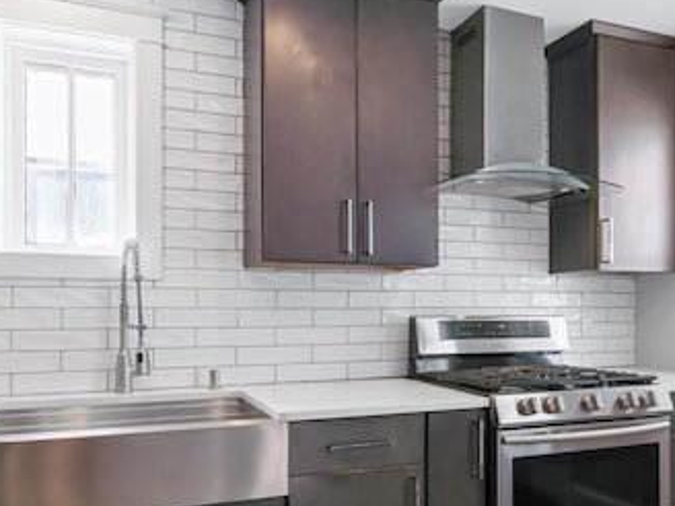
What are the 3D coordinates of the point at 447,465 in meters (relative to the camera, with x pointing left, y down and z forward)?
(-0.39, 0.75, 2.19)

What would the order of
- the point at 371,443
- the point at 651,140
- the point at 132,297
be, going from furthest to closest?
the point at 651,140
the point at 132,297
the point at 371,443

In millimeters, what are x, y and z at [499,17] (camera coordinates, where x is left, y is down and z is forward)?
(-722, -1034, 2997)

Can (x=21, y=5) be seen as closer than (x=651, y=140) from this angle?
Yes

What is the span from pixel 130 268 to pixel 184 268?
207mm

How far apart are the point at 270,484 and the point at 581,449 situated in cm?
119

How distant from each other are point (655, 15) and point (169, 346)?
2636 mm

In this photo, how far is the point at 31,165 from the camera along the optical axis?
8.28ft

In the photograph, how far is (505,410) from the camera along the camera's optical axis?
7.31ft

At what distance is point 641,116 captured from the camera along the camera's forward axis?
3215 millimetres

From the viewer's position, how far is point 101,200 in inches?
102

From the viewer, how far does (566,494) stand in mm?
2320

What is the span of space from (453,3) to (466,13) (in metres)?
0.13

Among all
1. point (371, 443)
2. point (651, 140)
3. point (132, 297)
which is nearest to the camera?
point (371, 443)

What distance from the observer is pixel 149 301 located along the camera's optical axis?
2.53m

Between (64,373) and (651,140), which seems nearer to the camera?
(64,373)

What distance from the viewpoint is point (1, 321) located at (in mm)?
2337

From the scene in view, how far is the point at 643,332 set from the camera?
349 centimetres

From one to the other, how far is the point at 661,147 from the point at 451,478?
2082 millimetres

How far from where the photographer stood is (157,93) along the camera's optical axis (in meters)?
2.62

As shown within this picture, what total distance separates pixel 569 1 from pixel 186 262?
2014 mm

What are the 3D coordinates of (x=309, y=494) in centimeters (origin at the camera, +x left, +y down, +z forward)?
(9, 78, 200)

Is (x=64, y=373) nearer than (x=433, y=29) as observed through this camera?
Yes
